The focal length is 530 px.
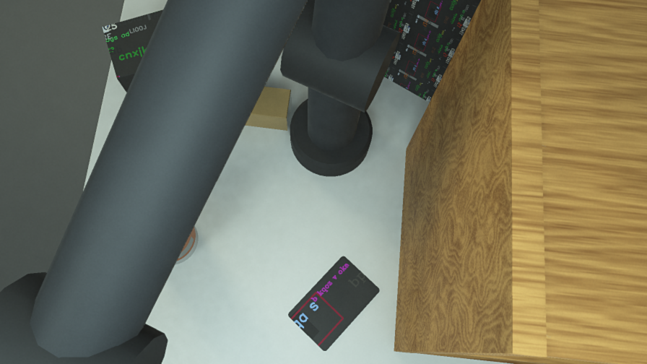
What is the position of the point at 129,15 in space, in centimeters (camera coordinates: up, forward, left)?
(20.3, 65.0, 23.7)

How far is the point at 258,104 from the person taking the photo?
58.2cm

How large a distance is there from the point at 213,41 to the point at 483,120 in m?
0.17

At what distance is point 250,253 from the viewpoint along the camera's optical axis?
22.35 inches

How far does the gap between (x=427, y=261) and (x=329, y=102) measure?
157 mm

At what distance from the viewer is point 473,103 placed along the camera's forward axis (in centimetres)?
34.2

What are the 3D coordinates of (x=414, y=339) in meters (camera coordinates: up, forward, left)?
(-0.133, 0.448, -0.076)

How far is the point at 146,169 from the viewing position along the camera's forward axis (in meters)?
0.22

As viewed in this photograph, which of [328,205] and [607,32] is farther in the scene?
[328,205]

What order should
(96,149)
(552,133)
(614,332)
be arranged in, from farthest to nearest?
(96,149) → (552,133) → (614,332)

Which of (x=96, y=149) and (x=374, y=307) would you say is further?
(x=96, y=149)

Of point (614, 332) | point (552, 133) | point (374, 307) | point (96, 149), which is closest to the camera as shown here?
point (614, 332)

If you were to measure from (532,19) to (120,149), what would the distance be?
0.718 feet

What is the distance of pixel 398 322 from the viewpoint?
53.5cm

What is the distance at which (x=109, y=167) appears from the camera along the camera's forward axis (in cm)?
22.9

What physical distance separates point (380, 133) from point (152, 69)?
418mm

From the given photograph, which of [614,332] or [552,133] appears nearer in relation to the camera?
[614,332]

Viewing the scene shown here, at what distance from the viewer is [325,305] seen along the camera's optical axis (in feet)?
1.81

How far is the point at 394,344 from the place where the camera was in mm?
542

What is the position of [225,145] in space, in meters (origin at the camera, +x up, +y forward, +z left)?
(0.016, 0.236, 0.043)

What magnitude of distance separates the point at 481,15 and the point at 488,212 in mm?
138

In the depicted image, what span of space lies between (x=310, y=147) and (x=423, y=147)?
12.8cm

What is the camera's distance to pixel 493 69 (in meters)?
0.31
